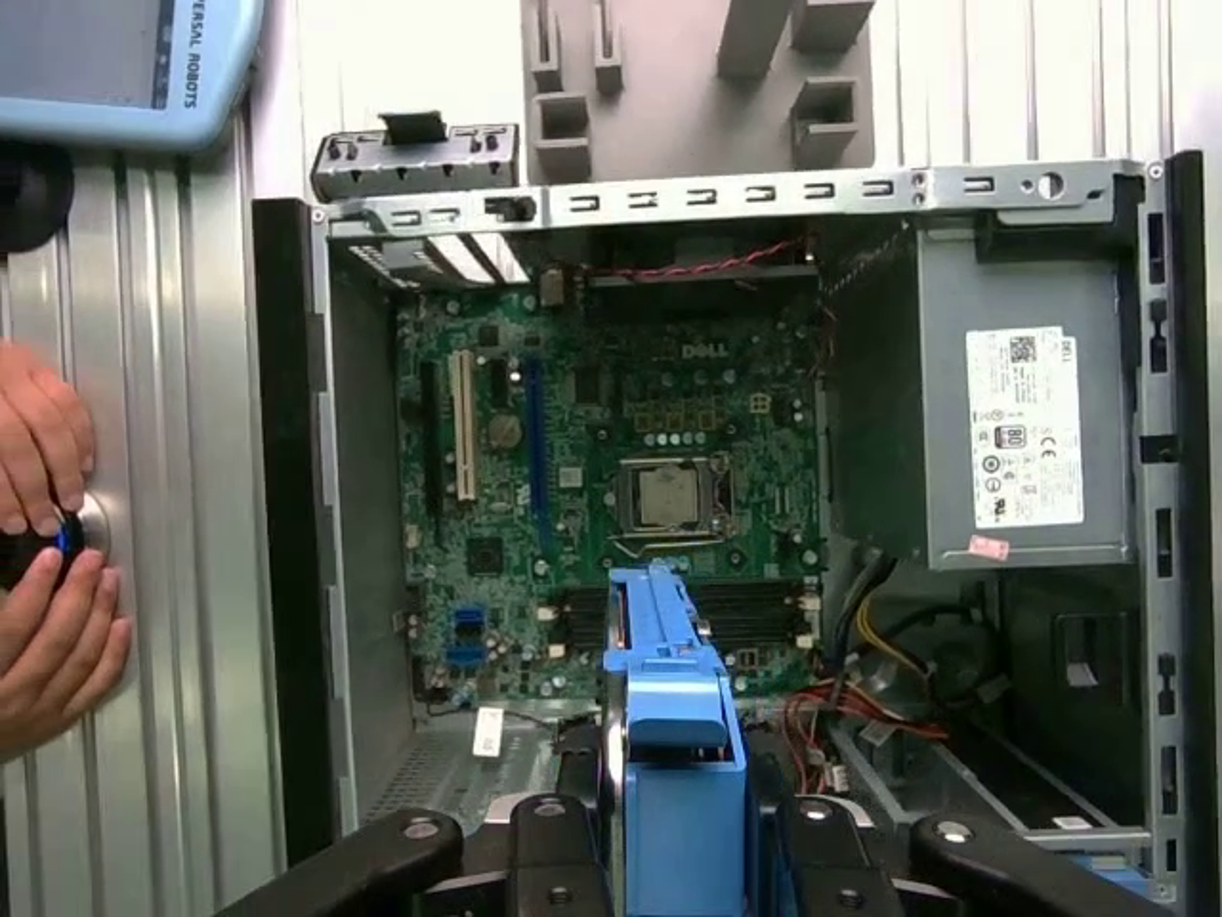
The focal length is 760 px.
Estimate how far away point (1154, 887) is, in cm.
28.9
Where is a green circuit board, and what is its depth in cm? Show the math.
Position in the image: (579, 447)
Endpoints: (403, 497), (817, 486)
Apparent span = √((817 - 403)² + (497 - 486)²) = 414 px
Real span ≈ 24.3 cm
Depth = focal length · real span / apparent span = 760 · 24.3 / 414 = 44.6 cm
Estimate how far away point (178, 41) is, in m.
0.43
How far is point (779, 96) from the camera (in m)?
0.45
